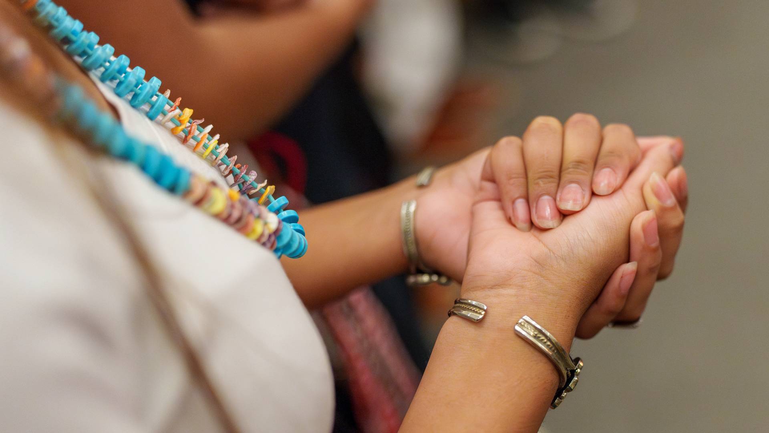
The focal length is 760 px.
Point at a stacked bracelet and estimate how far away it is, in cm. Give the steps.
Location: (411, 239)
Opposite edges: (419, 173), (421, 284)
Span in the image = √((421 − 419)² + (284 − 173)²) = 111 px
Physical span ≈ 6.2 cm
Depth = focal length × physical span / span in the image = 760 × 6.2 / 111 = 42.5 cm
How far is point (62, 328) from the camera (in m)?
0.243
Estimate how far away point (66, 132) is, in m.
0.237
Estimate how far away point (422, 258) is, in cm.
42.3
